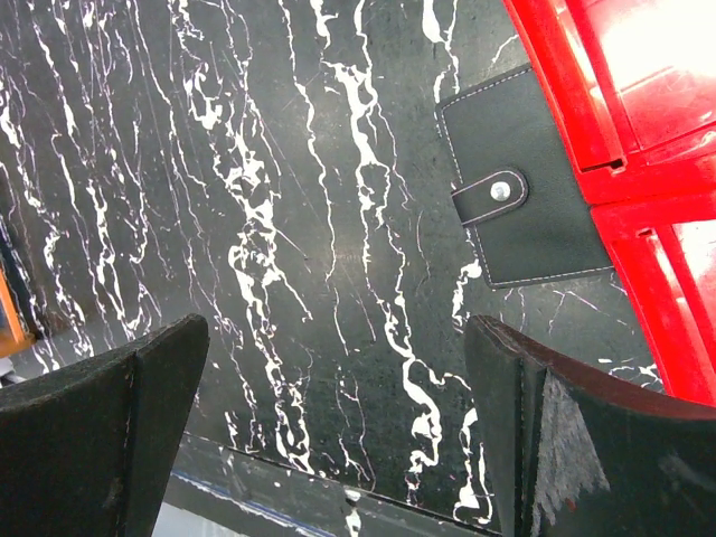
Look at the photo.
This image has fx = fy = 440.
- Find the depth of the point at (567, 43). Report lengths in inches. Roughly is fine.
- 7 inches
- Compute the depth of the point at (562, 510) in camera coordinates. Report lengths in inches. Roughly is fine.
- 3 inches
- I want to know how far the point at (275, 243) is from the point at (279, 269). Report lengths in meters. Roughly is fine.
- 0.02 meters
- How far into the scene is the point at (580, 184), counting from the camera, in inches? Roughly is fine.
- 8 inches
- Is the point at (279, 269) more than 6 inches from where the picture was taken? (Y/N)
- Y
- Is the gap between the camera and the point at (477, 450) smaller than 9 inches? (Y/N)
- N
